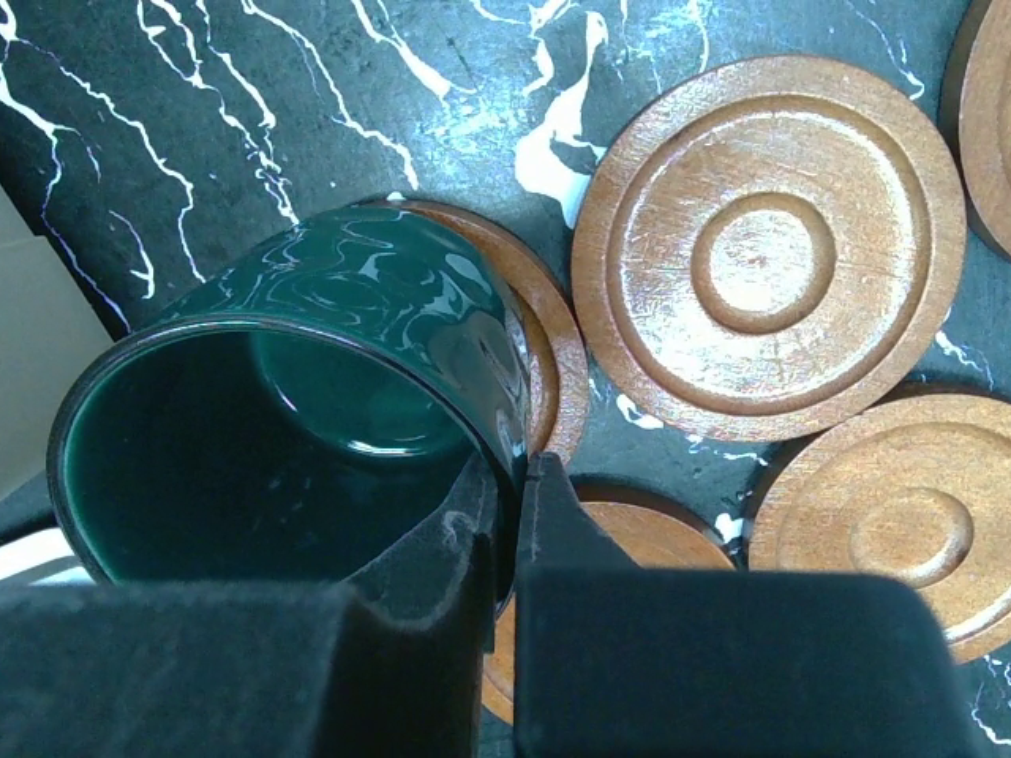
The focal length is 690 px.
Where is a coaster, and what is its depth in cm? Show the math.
Pixel: (766, 259)
Endpoints: (574, 248), (964, 248)
Apparent size = 964 − 574 = 390 px
True size ≈ 10.8 cm
Distance = focal length × true size / apparent size = 690 × 10.8 / 390 = 19.1 cm
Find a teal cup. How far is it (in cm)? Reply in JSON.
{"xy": [274, 427], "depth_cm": 17.4}
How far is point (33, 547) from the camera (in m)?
0.24
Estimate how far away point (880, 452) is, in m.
0.21
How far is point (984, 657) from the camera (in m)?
0.25
